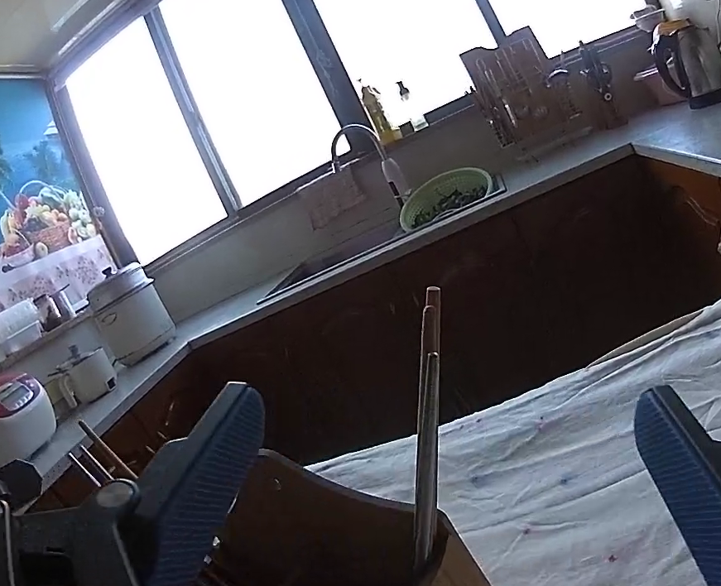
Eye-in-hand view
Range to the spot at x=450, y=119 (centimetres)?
Its depth is about 172 cm.
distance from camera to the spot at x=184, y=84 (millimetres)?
Roughly 2126 mm from the viewpoint.
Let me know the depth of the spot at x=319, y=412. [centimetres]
About 158 cm.
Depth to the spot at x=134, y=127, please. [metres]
Depth: 2.25 m.
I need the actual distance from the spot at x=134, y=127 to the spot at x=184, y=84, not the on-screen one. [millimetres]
They're about 357 mm apart.
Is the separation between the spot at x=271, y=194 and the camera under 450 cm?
yes
